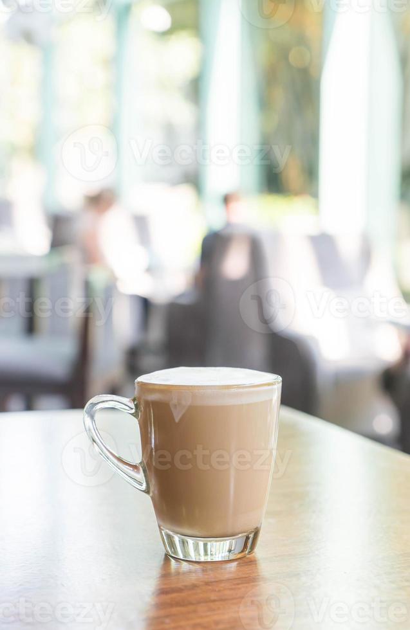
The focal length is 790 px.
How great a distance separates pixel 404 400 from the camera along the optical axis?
7.88 feet

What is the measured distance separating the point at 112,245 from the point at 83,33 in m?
3.67

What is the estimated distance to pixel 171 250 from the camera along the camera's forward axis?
18.2 ft

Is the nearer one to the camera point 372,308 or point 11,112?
point 372,308

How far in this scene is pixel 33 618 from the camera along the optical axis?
0.38 meters

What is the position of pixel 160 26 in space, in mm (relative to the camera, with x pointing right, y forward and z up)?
(-366, 6531, 2385)

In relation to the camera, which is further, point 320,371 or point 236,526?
point 320,371

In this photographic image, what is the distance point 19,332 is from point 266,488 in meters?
2.98

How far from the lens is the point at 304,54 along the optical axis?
17.2 feet

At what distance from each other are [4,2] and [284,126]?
2.78 m

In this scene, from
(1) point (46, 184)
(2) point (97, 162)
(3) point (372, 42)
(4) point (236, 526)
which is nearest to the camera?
(4) point (236, 526)

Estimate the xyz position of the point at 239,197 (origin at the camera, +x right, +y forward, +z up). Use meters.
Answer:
(0.20, 4.55, 0.68)

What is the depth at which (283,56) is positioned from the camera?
5598mm

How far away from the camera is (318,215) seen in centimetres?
519

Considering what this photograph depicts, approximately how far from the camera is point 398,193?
457cm

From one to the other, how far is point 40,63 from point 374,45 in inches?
179

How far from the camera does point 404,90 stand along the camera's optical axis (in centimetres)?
440

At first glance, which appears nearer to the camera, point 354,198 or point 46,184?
point 354,198

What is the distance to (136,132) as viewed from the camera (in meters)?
7.56

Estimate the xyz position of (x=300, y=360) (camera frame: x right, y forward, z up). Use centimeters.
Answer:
(33, 270, -16)

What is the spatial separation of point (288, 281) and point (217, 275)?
0.46 metres

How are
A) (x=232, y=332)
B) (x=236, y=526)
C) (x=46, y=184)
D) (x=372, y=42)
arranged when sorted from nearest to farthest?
(x=236, y=526) → (x=232, y=332) → (x=372, y=42) → (x=46, y=184)

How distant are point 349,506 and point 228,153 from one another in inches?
239
